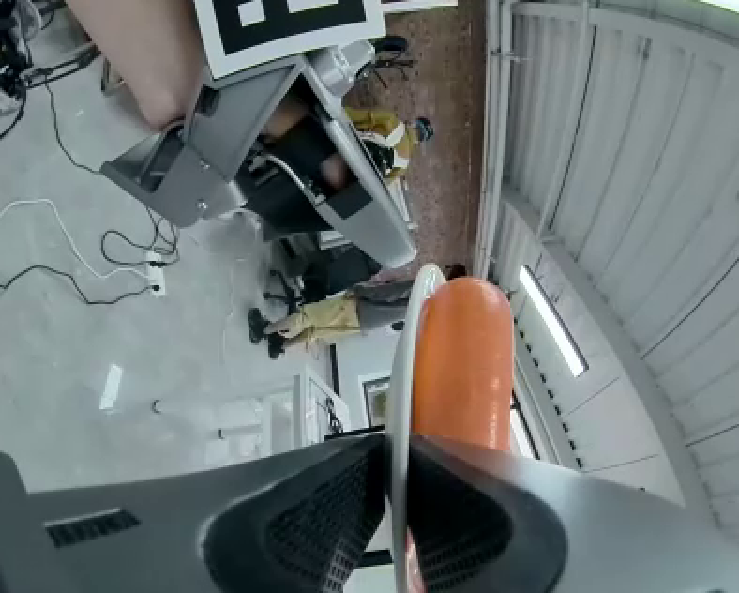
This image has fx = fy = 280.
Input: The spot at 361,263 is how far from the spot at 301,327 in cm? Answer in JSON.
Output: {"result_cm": 95}
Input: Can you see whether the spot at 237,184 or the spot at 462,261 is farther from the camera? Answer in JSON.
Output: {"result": "spot at 462,261"}
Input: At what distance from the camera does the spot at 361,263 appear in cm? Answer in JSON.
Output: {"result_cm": 296}
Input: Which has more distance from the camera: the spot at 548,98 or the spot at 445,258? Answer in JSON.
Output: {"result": "spot at 445,258"}
